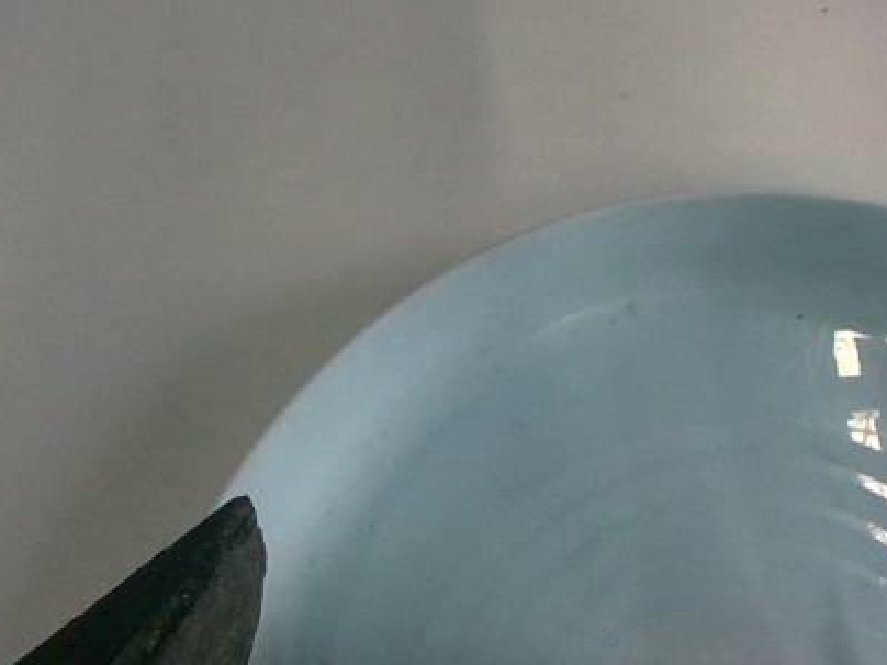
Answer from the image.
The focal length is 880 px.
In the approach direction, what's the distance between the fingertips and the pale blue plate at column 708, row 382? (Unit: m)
That'd be 0.054 metres.

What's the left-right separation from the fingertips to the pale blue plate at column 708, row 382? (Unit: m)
Around 0.018 metres right.

